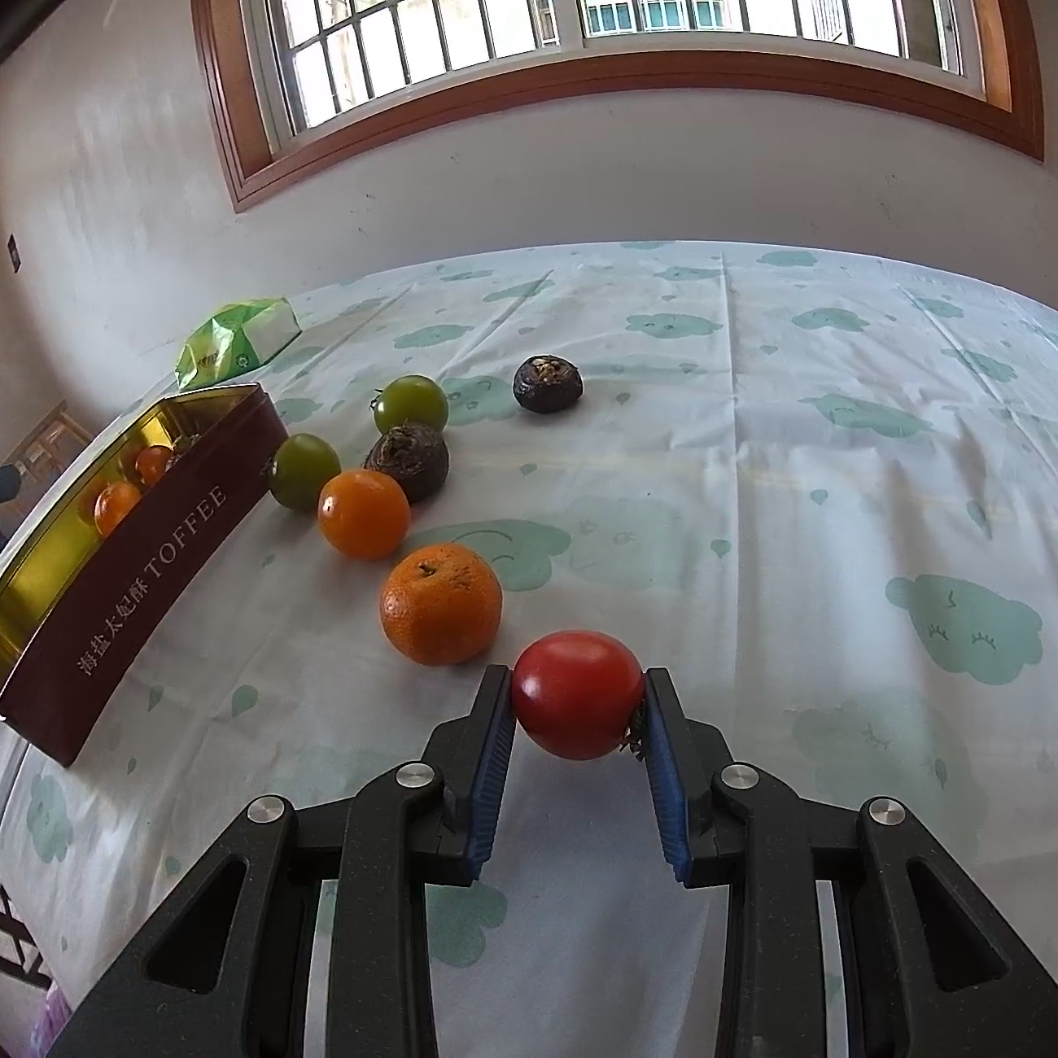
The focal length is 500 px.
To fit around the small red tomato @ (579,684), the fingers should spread 3 centimeters.
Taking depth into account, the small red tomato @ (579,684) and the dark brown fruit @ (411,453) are 14 centimeters apart.
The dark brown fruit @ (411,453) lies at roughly 20 centimeters from the camera.
